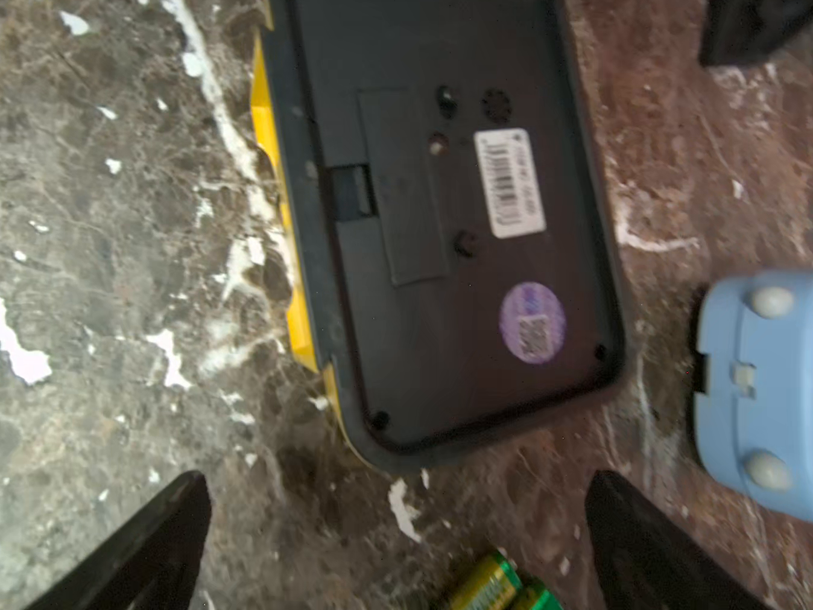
[INFO] sideways offset of the yellow alarm from fingertips: right: 1.5 cm
[INFO] gripper advance needed to reach the yellow alarm: 5.8 cm
[INFO] Hand cam up/down from the gripper axis for the yellow alarm: up
